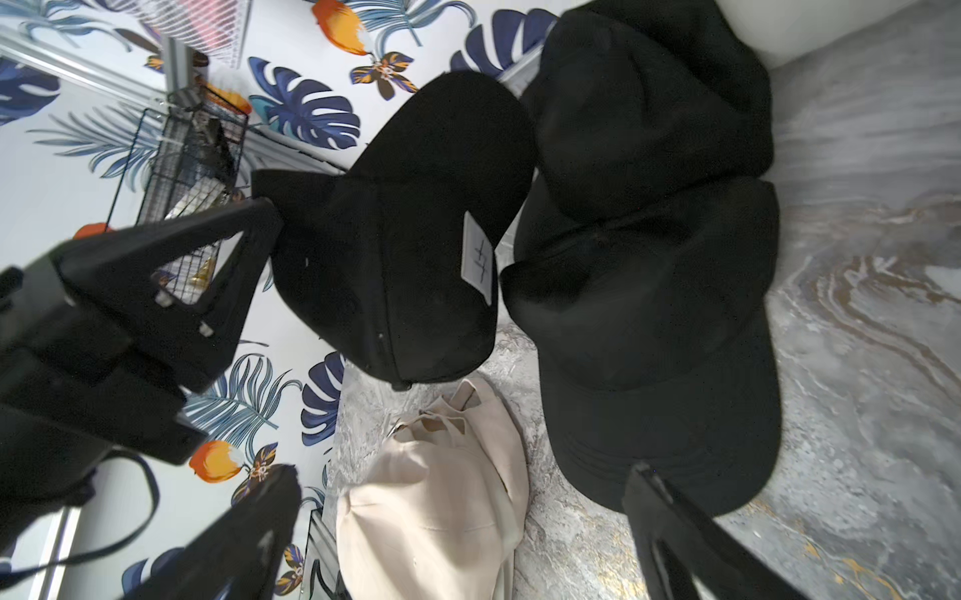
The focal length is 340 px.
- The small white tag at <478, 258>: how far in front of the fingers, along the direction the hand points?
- 153 millimeters.
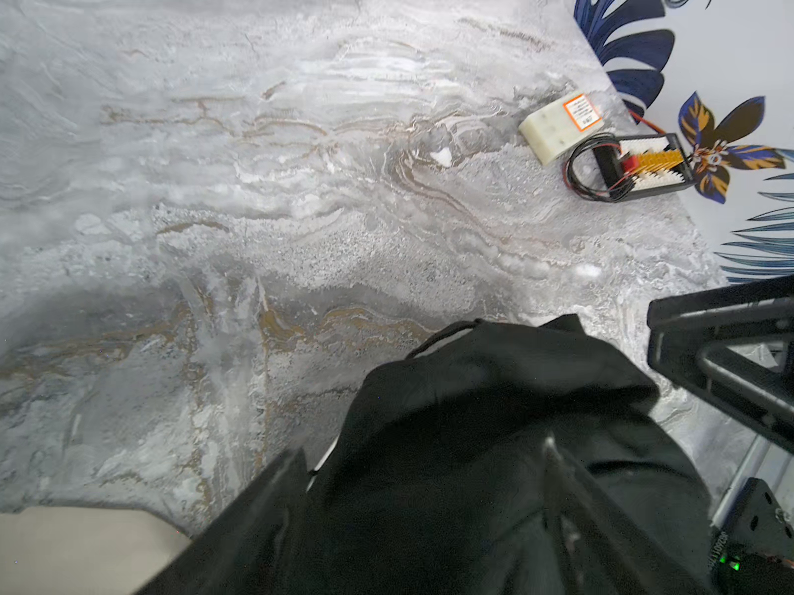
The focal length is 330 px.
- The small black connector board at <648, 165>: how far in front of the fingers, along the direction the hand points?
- 326 millimeters.
